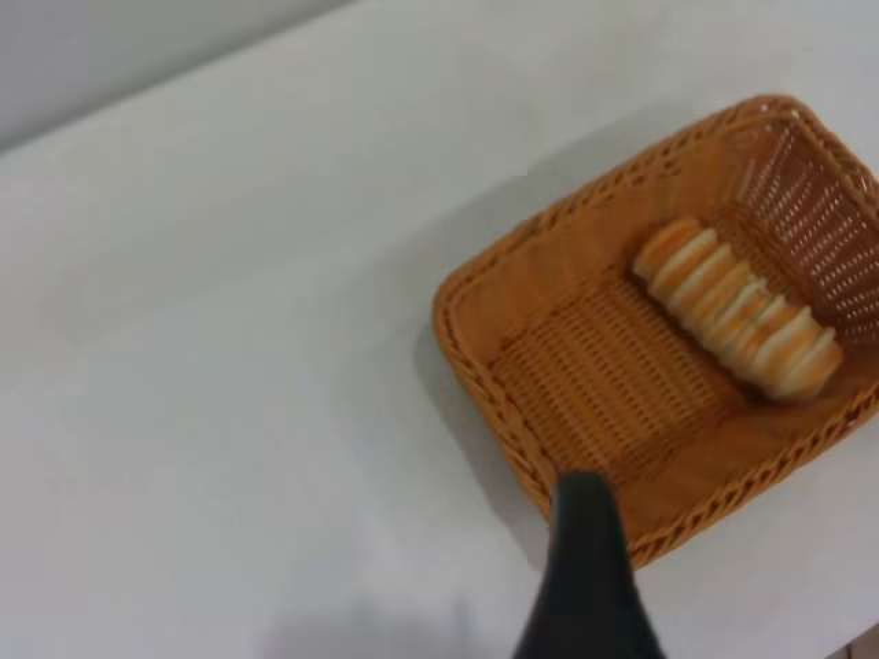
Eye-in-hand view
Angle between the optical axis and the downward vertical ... 19°
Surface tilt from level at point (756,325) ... 17°
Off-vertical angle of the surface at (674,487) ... 21°
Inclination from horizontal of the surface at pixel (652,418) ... 1°
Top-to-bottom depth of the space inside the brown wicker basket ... 8.3 cm
